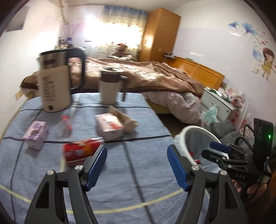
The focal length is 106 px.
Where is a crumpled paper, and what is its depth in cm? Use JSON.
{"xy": [126, 119], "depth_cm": 28.2}
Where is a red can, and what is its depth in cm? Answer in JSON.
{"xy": [81, 151], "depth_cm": 17.4}
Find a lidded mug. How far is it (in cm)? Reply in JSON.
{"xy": [110, 86], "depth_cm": 36.1}
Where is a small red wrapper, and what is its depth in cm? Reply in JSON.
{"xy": [67, 122], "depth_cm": 24.1}
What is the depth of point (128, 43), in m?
2.307
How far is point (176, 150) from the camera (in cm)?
10.1
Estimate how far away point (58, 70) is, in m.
0.246
